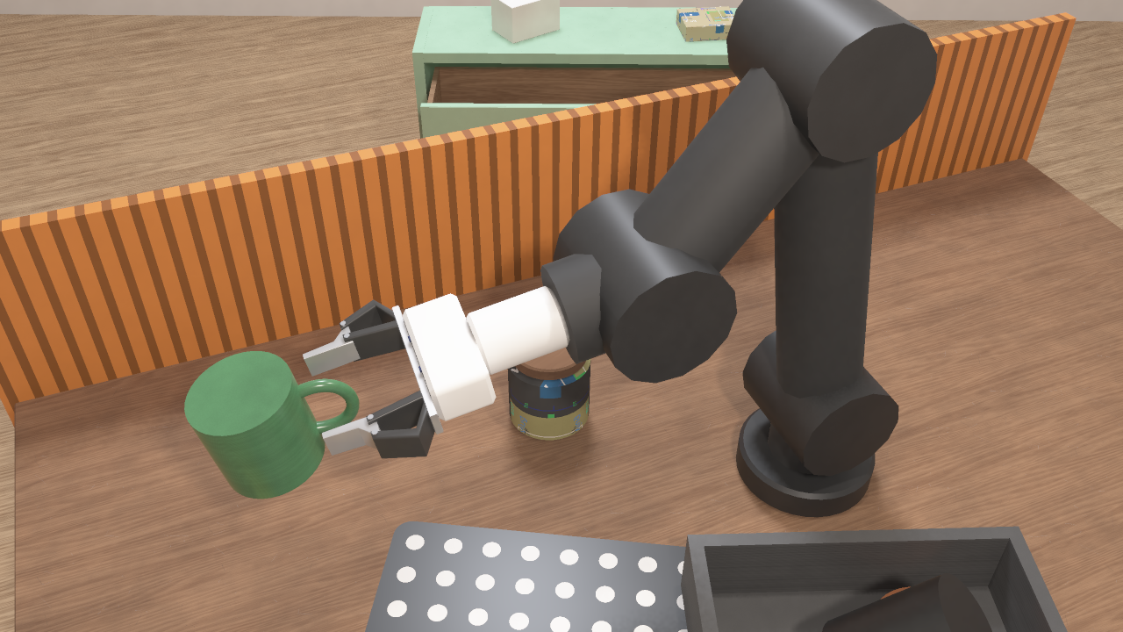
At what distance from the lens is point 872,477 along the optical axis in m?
1.073

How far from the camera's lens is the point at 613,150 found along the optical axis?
4.106 ft

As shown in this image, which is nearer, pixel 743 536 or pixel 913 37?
pixel 913 37

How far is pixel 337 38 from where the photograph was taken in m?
3.616

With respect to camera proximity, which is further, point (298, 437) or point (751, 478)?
point (751, 478)

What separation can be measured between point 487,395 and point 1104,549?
0.653m

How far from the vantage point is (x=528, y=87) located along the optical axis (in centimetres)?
170.7

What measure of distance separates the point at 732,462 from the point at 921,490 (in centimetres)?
19.4

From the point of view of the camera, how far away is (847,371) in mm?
940

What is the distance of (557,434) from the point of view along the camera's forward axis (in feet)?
3.606

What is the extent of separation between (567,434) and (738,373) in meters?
0.225

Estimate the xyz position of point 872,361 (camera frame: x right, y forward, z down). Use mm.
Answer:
(364, 1209, 53)

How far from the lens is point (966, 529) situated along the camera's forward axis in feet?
3.046

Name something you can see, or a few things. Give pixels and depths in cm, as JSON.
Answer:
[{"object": "mug", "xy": [262, 422], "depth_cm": 71.7}]

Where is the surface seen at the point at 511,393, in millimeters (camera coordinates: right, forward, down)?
(-52, 1092, 82)

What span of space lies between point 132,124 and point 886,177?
2478mm

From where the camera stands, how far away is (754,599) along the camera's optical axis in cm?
95.5

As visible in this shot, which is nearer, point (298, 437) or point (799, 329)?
point (298, 437)
